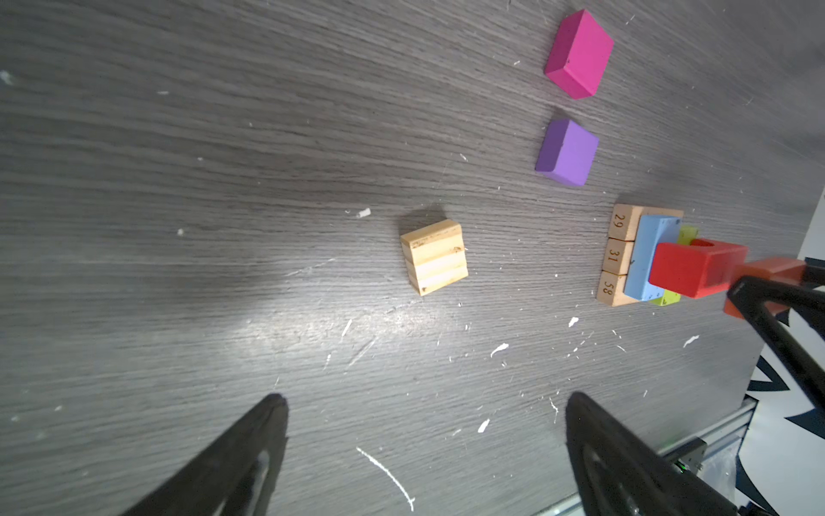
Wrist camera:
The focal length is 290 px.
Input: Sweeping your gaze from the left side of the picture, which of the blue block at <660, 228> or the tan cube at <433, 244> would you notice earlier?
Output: The tan cube.
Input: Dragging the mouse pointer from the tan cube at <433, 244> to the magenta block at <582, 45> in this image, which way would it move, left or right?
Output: Right.
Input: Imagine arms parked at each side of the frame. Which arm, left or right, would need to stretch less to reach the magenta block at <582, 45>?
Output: Right.
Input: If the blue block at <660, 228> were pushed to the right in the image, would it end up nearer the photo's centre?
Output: No.
